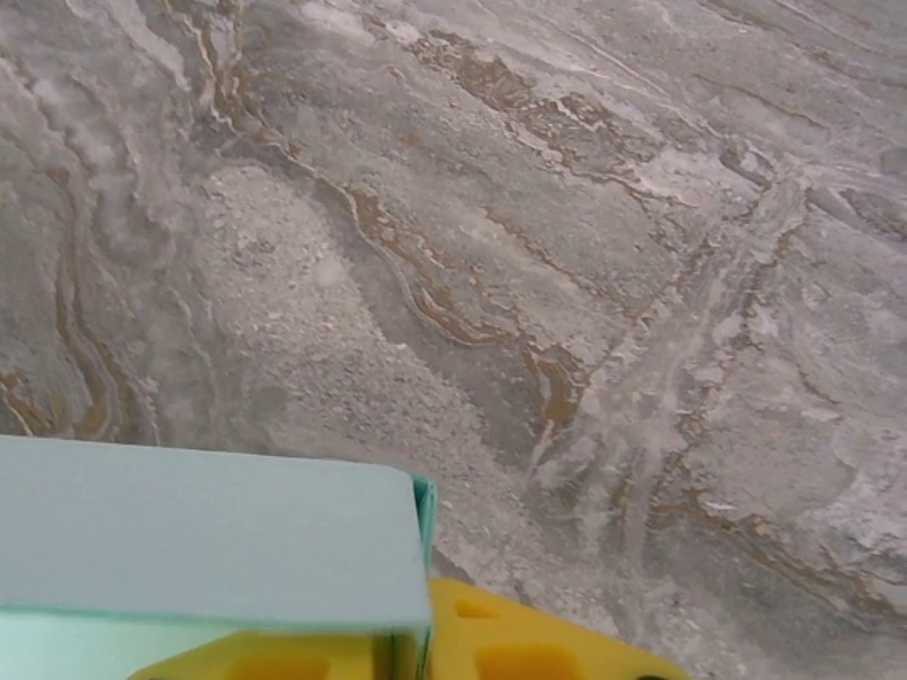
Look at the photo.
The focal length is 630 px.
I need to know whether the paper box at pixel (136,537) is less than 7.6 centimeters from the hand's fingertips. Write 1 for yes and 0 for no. 1
